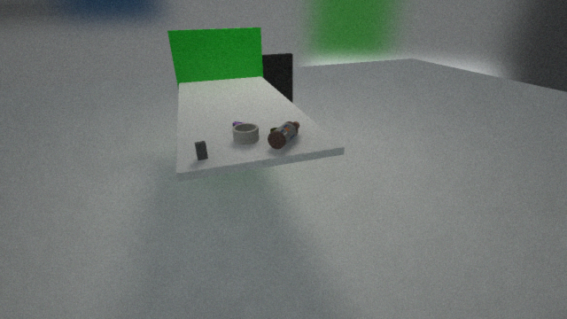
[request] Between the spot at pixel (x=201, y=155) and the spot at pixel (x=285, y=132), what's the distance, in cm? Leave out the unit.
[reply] 28.8
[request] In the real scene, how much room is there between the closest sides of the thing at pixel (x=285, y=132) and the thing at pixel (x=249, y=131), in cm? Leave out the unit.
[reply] 5.9
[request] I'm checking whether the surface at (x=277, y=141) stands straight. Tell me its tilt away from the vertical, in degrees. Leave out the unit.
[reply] 0
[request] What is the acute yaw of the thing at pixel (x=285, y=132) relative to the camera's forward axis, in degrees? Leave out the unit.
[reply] 28
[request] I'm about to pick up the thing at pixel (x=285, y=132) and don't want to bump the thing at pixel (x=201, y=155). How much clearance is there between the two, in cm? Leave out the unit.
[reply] 20.7
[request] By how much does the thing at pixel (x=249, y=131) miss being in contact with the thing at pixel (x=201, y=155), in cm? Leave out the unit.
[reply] 12.8
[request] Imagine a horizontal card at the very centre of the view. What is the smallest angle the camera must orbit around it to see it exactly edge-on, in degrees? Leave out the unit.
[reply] 28
